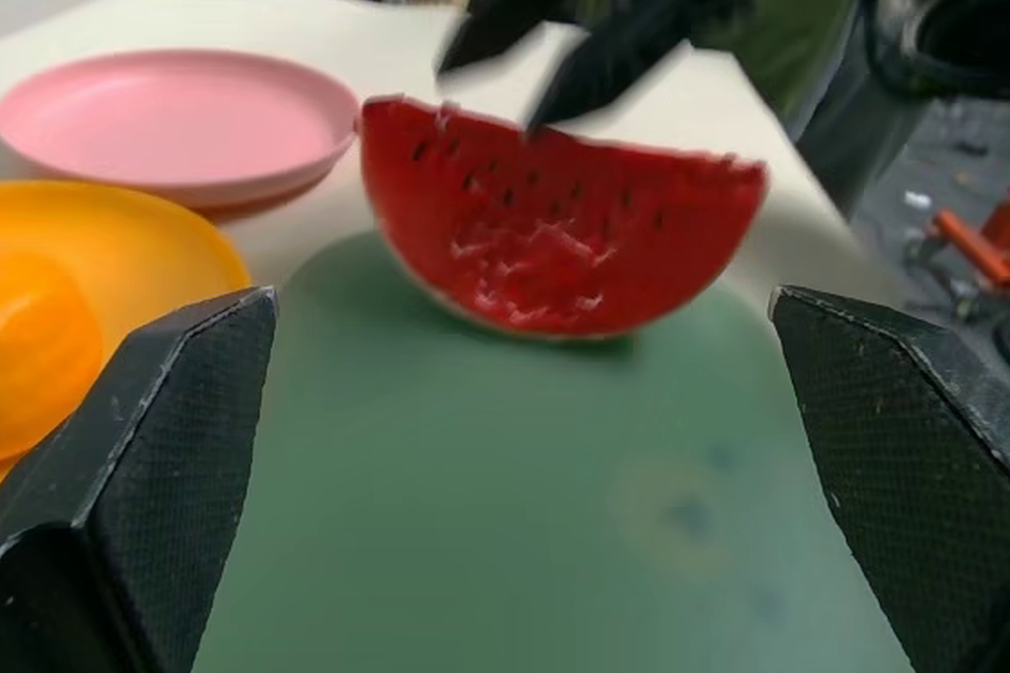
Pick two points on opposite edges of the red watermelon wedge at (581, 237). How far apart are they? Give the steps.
Real size ≈ 13.6 cm
Opposite edges: (370, 199), (725, 264)
Apparent size = √((725 − 370)² + (264 − 199)²) = 361 px
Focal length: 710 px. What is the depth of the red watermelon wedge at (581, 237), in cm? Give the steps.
Distance = focal length × real size ÷ apparent size = 710 × 13.6 ÷ 361 = 26.7 cm
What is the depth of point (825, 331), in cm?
8.7
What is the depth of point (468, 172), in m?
0.27
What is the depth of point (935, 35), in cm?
32.3
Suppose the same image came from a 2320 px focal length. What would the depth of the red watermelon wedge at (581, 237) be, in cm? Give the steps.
Distance = focal length × real size ÷ apparent size = 2320 × 13.6 ÷ 361 = 87.4 cm
